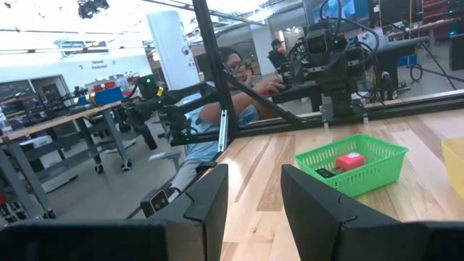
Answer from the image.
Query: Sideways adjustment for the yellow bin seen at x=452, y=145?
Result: 31.2 centimeters right
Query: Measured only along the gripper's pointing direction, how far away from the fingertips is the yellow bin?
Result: 22.2 centimeters
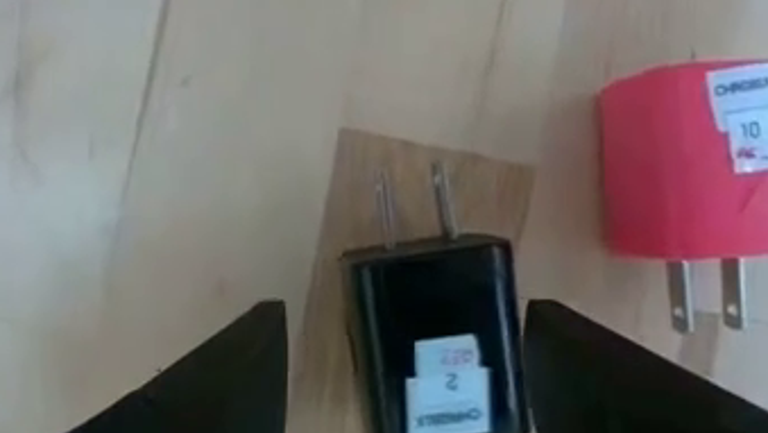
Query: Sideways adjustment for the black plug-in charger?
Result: 0.5 centimeters right
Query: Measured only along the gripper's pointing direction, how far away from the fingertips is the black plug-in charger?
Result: 2.6 centimeters
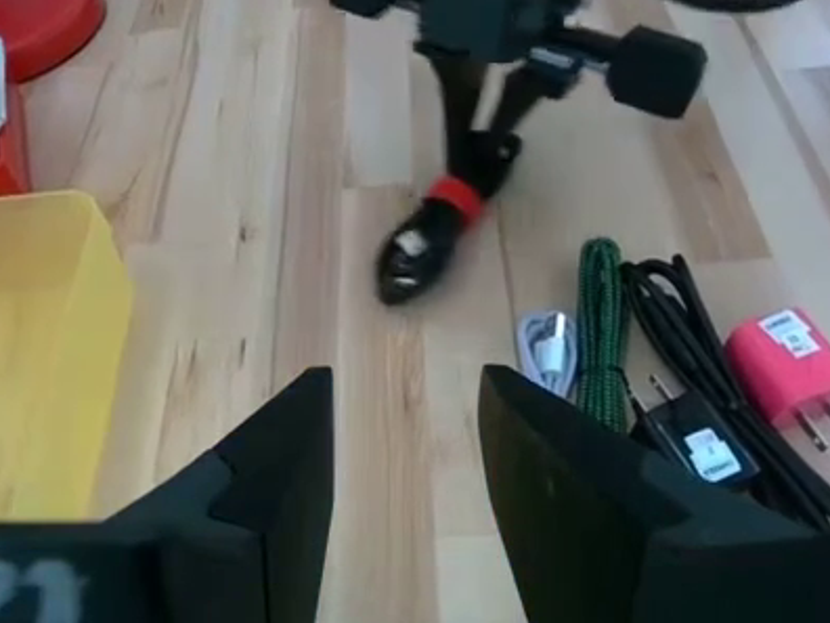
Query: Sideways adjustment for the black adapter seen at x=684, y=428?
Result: 12.3 centimeters right
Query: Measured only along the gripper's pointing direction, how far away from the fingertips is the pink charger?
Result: 14.8 centimeters
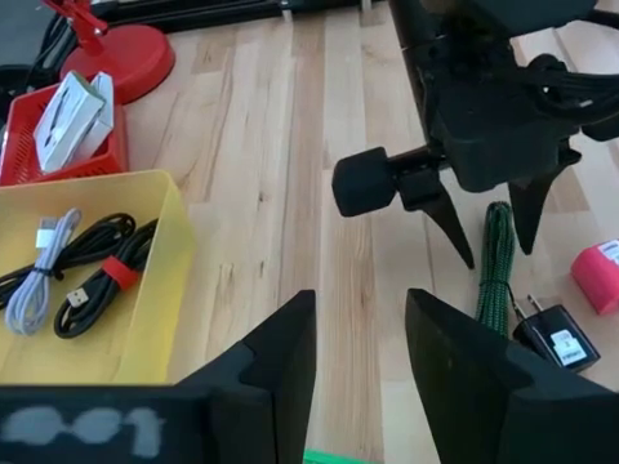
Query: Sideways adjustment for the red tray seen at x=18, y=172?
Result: 30.9 centimeters left
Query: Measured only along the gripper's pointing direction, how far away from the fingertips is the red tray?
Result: 29.9 centimeters
